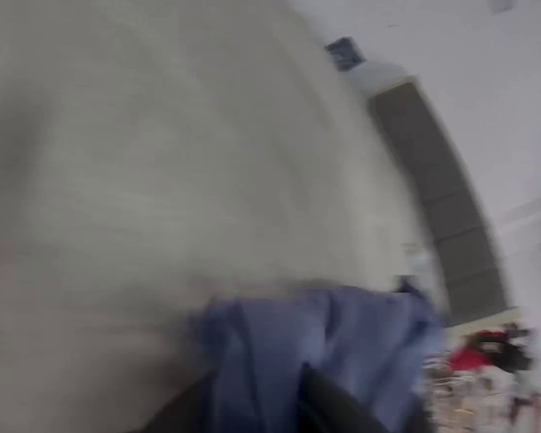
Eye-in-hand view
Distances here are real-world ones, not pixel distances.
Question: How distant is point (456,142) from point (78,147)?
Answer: Best guess: 1.273 metres.

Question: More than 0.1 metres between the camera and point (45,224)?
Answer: No

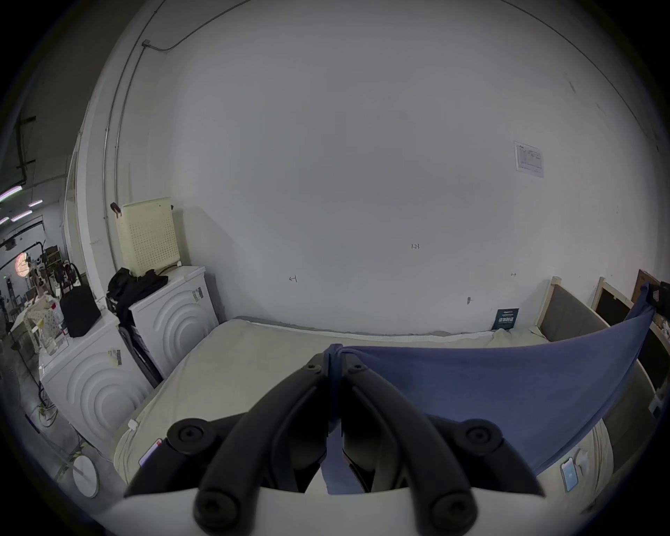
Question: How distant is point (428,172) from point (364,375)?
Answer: Best guess: 0.953 metres.

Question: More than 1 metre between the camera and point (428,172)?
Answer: No

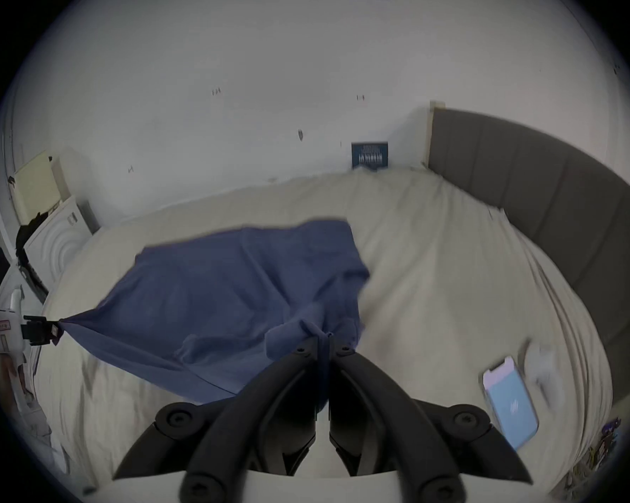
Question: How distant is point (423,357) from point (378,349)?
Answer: Best guess: 0.065 metres.

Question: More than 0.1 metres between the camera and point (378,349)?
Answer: Yes

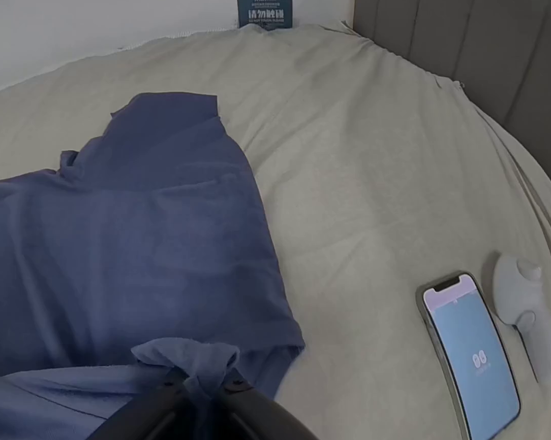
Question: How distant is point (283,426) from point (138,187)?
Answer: Best guess: 0.264 metres.

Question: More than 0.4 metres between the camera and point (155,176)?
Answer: No

